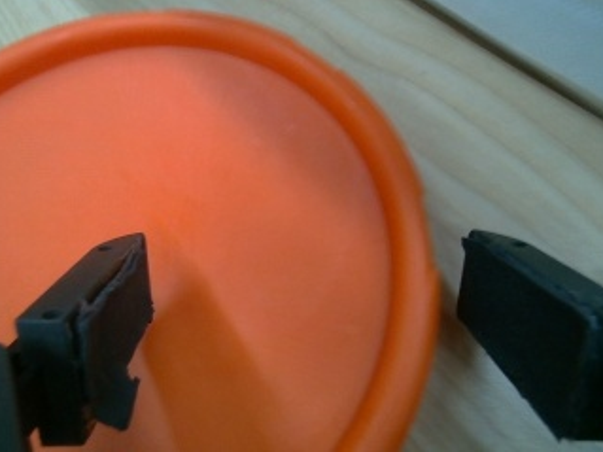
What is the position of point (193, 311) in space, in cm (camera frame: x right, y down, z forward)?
(-2.8, 2.2, 10.5)

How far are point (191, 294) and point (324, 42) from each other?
3.73 inches

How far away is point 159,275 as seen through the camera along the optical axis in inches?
4.28

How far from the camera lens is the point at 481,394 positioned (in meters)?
0.098

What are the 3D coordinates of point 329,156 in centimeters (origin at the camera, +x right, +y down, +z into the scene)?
(0.7, -1.8, 10.6)

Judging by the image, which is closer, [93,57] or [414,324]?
[414,324]

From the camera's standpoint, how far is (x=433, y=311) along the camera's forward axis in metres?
0.100

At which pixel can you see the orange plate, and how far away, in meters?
[155, 214], 0.115 meters

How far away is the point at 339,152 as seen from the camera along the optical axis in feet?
0.347

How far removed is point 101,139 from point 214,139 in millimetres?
37

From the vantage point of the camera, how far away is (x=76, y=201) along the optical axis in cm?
11.7

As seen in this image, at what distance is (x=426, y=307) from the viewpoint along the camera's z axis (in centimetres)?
9.8

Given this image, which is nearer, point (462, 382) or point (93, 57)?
point (462, 382)

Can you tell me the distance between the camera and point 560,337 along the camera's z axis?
0.065 metres

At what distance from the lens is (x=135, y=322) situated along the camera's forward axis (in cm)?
7.8

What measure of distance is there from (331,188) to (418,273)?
0.100ft

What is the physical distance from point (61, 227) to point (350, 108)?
88 mm

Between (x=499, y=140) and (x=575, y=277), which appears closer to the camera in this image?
(x=575, y=277)
